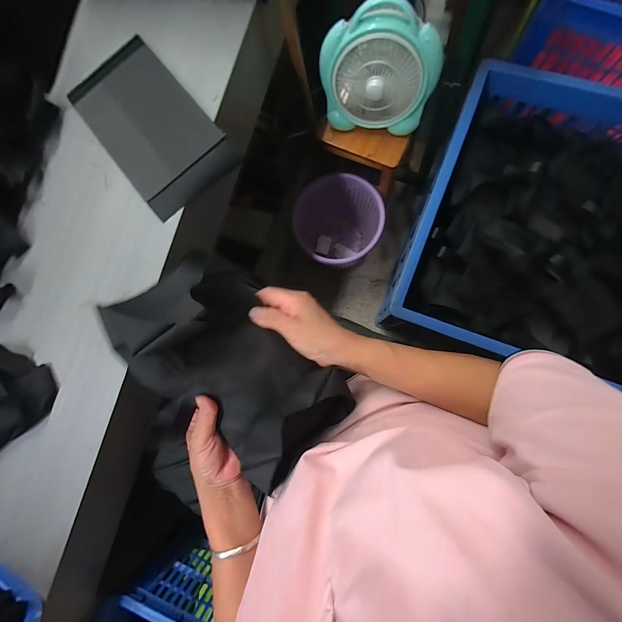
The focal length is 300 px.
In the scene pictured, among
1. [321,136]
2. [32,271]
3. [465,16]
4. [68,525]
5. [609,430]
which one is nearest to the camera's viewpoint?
[609,430]

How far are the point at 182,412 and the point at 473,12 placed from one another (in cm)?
142.9

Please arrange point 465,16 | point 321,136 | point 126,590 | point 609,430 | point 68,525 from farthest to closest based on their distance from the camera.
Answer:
point 465,16, point 321,136, point 126,590, point 68,525, point 609,430

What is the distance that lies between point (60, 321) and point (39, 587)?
362 mm

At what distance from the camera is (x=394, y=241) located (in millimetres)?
1156

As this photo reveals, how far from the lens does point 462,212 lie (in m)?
0.699

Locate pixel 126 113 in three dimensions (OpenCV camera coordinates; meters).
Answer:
(-0.281, -0.300, 0.452)

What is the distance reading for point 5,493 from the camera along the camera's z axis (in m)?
0.430

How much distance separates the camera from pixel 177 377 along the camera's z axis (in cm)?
30.5

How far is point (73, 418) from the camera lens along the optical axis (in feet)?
1.426

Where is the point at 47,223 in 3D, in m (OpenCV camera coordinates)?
(-0.416, -0.138, 0.469)

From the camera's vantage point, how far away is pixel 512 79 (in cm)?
67.4

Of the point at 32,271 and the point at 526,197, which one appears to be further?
the point at 526,197

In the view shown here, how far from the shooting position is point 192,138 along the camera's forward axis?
45.3cm

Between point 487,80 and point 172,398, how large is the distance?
2.987ft

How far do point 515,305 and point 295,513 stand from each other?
642mm

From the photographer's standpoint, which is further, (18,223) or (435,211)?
(435,211)

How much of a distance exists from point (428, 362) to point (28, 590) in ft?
1.985

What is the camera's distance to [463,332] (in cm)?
59.7

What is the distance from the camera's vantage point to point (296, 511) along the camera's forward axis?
284 mm

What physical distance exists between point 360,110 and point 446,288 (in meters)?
0.465

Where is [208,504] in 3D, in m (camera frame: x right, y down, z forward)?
(-0.119, 0.225, 0.345)

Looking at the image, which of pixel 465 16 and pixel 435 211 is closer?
pixel 435 211
